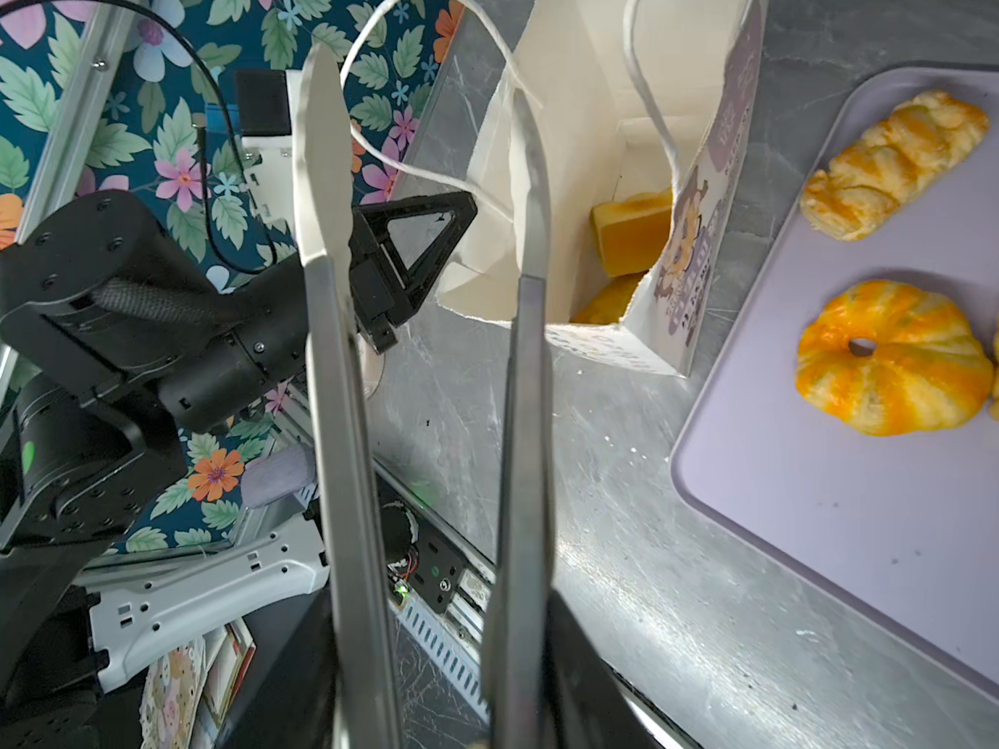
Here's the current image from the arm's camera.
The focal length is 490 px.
Question: whats the distance to the lilac tray at pixel (936, 528) from the gripper fingers
Answer in m.
Answer: 0.447 m

